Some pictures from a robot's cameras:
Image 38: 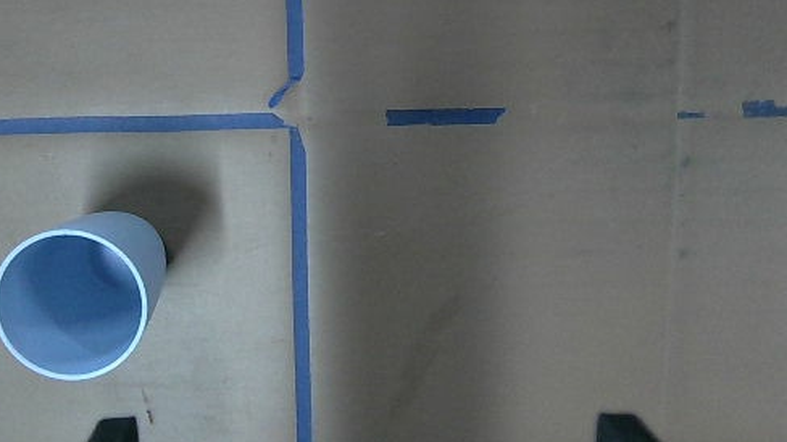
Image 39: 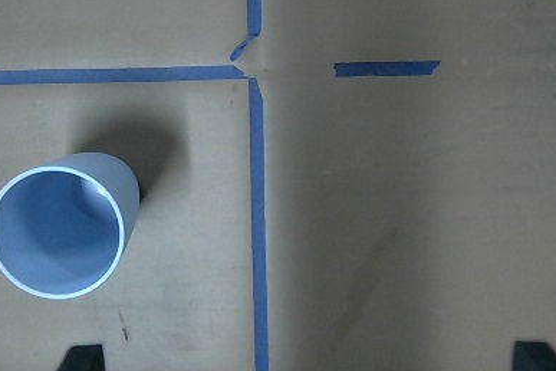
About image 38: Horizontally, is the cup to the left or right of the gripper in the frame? left
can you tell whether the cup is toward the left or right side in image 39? left
